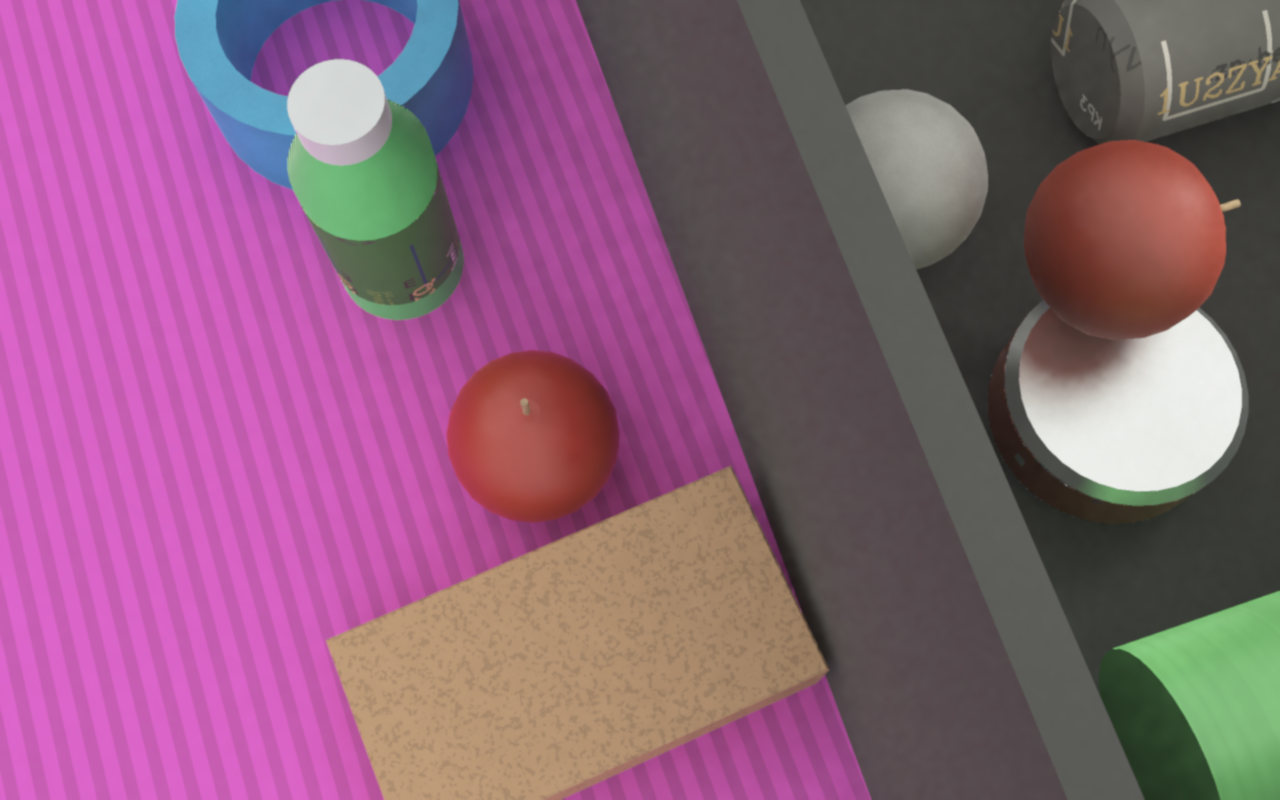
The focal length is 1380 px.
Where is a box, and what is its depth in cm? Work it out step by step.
Position in the image: (580, 654)
Opposite edges: (367, 752), (782, 573)
Span in the image = √((782 - 367)² + (752 - 573)²) = 452 px
Actual span ≈ 14.7 cm
Depth = focal length × actual span / span in the image = 1380 × 14.7 / 452 = 44.9 cm
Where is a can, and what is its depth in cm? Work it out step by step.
Position in the image: (1116, 415)
Opposite edges: (987, 407), (1246, 420)
Span in the image = √((1246 - 987)² + (420 - 407)²) = 259 px
Actual span ≈ 8.7 cm
Depth = focal length × actual span / span in the image = 1380 × 8.7 / 259 = 46.4 cm
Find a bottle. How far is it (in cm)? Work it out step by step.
Position in the image: (372, 191)
Opposite edges: (310, 220), (434, 156)
Span in the image = √((434 - 310)² + (220 - 156)²) = 140 px
Actual span ≈ 4.6 cm
Depth = focal length × actual span / span in the image = 1380 × 4.6 / 140 = 45.3 cm
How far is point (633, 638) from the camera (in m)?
0.453
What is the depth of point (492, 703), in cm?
44.7
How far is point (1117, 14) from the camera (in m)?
0.495
